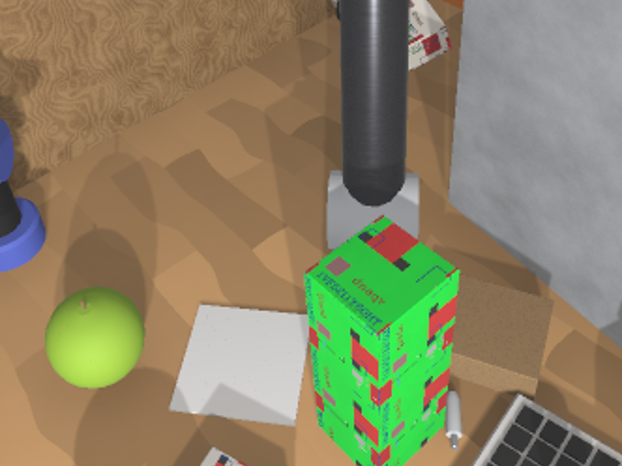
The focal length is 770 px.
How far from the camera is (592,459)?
60.9cm

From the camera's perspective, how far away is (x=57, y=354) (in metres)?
0.636

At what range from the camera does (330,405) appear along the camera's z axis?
0.603m

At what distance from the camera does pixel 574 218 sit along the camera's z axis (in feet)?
2.142

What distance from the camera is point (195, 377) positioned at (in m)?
0.683

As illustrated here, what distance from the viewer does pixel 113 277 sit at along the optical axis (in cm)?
76.1

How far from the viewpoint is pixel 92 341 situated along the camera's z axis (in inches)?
24.80
